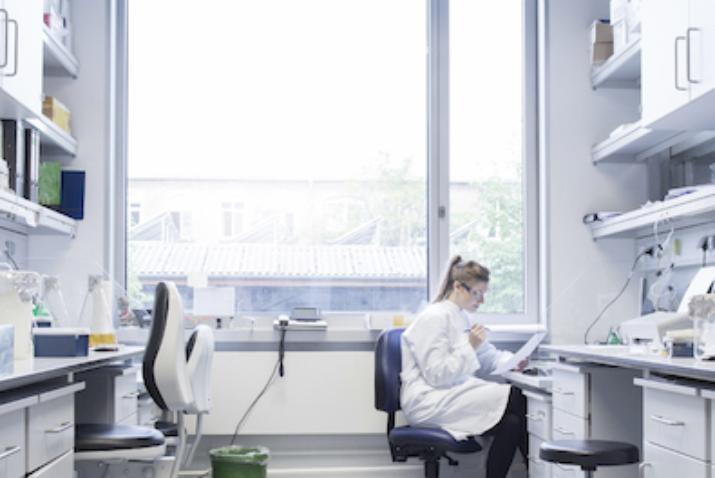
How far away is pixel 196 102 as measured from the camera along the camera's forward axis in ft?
15.9

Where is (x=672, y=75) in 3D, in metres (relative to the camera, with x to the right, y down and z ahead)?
(1.19, -0.61, 3.34)

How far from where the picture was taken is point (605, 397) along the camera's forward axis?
3.24 m

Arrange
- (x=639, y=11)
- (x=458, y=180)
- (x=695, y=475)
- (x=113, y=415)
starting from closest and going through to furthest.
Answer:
1. (x=695, y=475)
2. (x=113, y=415)
3. (x=639, y=11)
4. (x=458, y=180)

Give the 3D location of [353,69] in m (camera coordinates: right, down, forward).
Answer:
(0.00, -0.89, 4.87)

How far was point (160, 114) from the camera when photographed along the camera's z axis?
4.83 metres

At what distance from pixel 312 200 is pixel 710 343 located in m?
2.73

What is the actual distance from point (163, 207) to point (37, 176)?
926 mm

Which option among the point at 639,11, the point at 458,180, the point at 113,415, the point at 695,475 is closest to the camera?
the point at 695,475

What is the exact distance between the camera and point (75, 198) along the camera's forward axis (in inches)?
178

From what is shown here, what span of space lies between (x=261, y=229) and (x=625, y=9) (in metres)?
2.09

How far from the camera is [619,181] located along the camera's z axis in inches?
182

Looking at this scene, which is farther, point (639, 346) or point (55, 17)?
point (55, 17)

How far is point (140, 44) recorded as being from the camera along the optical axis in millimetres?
4838

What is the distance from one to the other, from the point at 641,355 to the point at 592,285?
1965 millimetres

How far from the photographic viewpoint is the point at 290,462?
4.50 m

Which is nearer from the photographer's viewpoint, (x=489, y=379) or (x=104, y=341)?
(x=104, y=341)

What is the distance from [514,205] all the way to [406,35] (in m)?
1.07

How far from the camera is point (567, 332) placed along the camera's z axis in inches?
180

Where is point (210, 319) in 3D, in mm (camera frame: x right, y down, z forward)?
(-716, 409, 4547)

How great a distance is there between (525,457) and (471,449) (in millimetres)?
357

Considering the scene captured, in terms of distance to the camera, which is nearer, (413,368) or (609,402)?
(609,402)

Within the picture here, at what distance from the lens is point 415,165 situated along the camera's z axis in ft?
15.7
